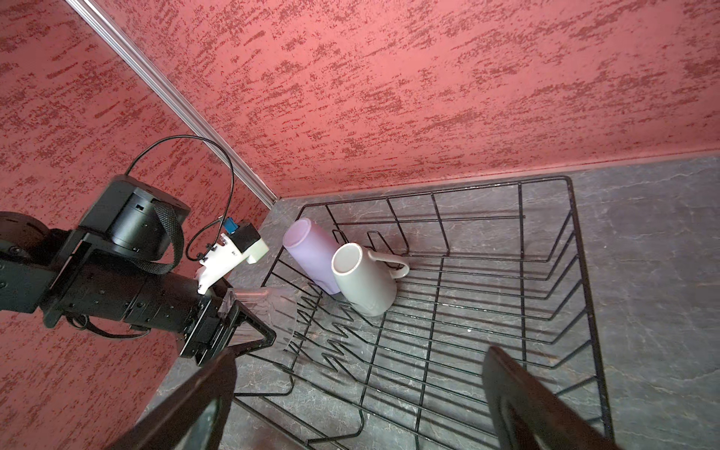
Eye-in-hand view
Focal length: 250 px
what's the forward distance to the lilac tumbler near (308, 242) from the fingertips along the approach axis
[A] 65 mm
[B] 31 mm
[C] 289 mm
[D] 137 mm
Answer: C
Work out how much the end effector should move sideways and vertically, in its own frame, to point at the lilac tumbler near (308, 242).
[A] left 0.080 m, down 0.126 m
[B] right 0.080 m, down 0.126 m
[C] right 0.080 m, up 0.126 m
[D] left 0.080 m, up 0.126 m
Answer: A
